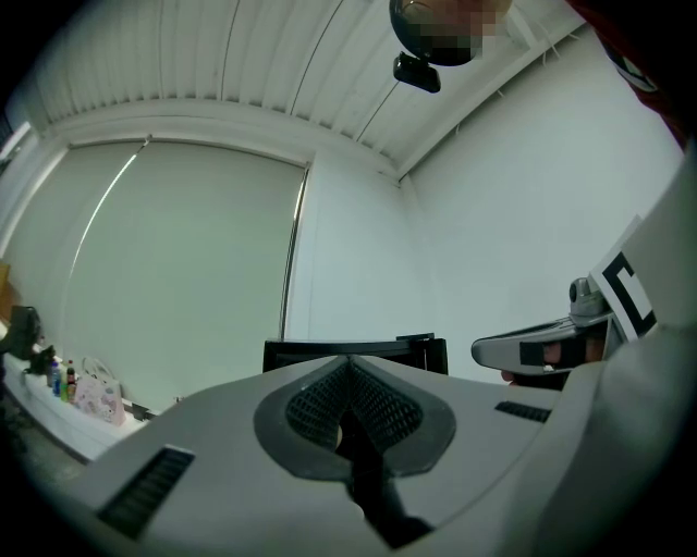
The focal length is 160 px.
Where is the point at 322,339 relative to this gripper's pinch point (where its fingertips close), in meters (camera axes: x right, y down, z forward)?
(-0.143, 0.306, 0.756)

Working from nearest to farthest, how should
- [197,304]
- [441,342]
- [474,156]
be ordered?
[441,342], [197,304], [474,156]

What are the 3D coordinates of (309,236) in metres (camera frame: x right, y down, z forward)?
(-0.241, -0.248, 1.023)

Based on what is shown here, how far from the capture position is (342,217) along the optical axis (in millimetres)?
1207

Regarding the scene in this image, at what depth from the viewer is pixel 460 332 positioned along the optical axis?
1.033 meters

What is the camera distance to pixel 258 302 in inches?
38.60

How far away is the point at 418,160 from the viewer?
1.512m

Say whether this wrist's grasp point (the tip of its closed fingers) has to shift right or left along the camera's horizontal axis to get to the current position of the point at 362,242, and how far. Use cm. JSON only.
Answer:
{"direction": "right", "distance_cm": 10.3}

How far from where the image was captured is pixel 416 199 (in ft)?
5.264

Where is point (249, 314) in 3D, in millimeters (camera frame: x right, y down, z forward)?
(-616, 253, 935)

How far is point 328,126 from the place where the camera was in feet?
4.475

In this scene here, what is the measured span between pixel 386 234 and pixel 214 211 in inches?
54.54

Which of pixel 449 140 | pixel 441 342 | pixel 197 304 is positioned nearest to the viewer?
pixel 441 342

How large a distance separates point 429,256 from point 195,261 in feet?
5.944

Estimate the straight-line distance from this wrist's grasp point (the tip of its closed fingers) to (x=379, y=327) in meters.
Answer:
1.019

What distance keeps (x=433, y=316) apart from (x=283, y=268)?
122.5 cm

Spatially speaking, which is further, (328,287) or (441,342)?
(328,287)

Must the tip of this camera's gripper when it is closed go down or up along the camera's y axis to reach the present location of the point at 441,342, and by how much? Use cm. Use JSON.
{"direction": "down", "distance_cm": 12.0}

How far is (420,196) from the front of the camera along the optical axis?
157.3 cm

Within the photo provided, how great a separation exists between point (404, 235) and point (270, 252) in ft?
3.902

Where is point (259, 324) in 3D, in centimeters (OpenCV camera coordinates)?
(-55.6, 31.6, 94.8)

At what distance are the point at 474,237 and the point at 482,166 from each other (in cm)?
62.2

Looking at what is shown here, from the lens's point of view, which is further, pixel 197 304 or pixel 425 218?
pixel 425 218

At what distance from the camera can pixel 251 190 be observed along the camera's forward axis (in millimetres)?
1145

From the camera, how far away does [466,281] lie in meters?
1.062

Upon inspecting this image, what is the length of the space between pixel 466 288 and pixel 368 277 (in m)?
0.738

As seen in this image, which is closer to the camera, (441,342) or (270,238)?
(441,342)
